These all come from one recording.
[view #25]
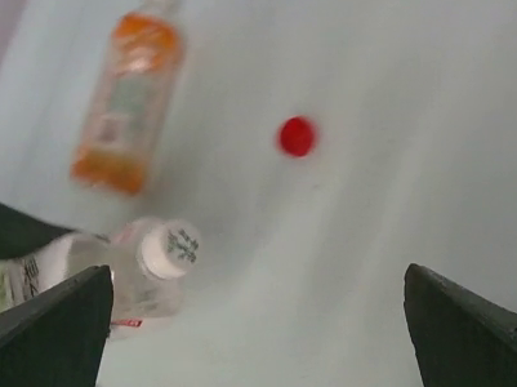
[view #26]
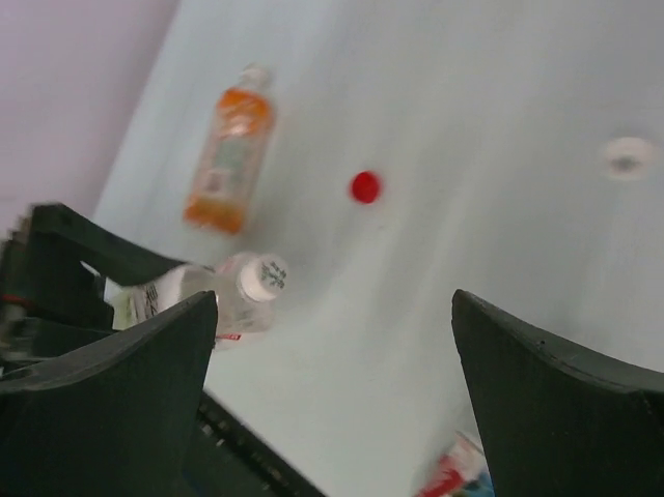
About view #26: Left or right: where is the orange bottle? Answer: Left.
